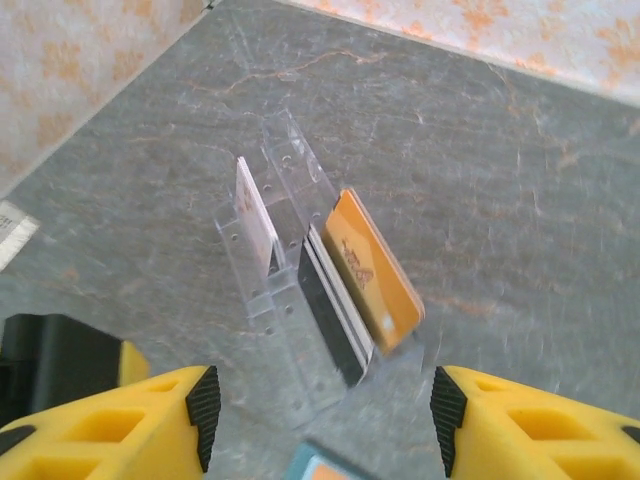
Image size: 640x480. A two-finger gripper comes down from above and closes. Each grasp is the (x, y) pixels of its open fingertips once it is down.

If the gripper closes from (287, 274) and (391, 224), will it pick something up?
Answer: Yes

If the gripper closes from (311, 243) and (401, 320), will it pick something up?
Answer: No

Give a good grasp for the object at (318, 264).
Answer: [[307, 312], [408, 260]]

